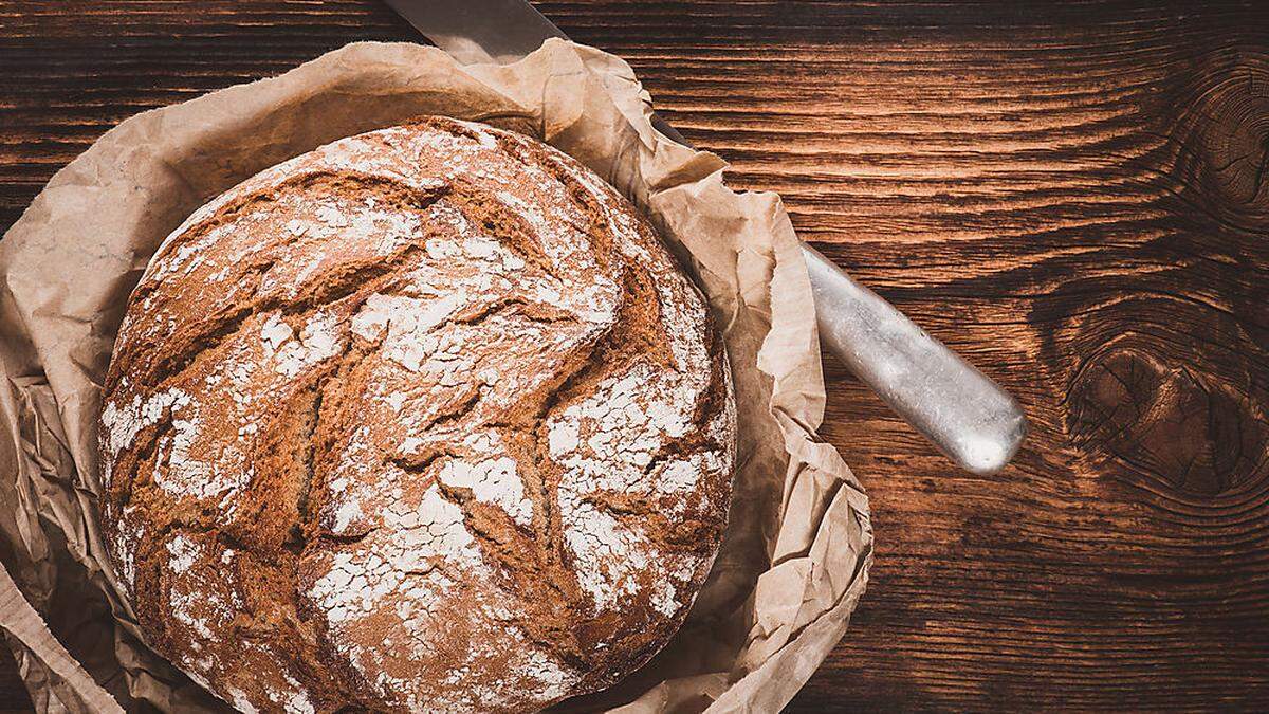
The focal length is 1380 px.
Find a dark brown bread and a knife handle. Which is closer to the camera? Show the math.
Dark brown bread: pixel (415, 434), depth ≈ 40.9 cm
Knife handle: pixel (908, 367), depth ≈ 47.1 cm
Depths: 40.9 < 47.1
Answer: dark brown bread
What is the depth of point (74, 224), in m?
0.458
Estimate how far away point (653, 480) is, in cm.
42.5
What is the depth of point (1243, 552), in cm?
52.7
